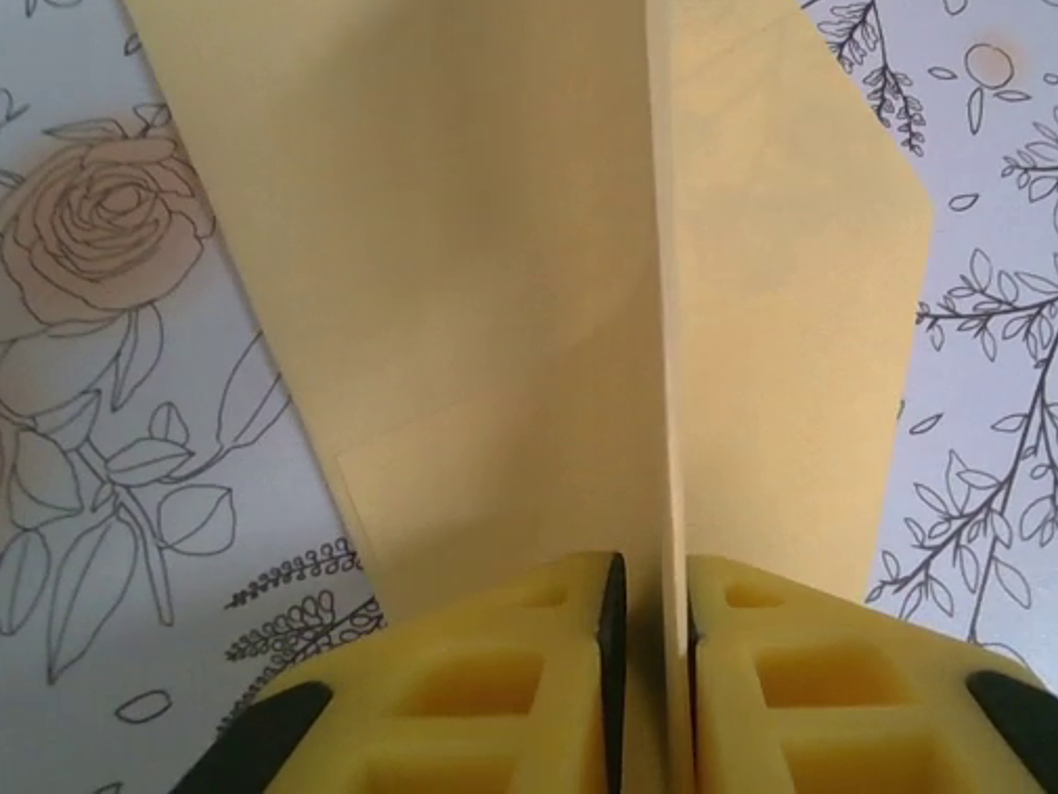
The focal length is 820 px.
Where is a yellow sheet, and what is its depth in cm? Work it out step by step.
Position in the image: (581, 279)
Edge pixels: (281, 365), (871, 114)
Span in the image = sqrt((871 - 281)^2 + (365 - 114)^2) = 641 px
Actual span ≈ 9.7 cm
Distance from the camera = focal length * actual span / span in the image = 820 * 9.7 / 641 = 12.4 cm
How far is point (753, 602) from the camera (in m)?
0.08
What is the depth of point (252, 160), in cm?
11.4
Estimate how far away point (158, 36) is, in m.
0.12
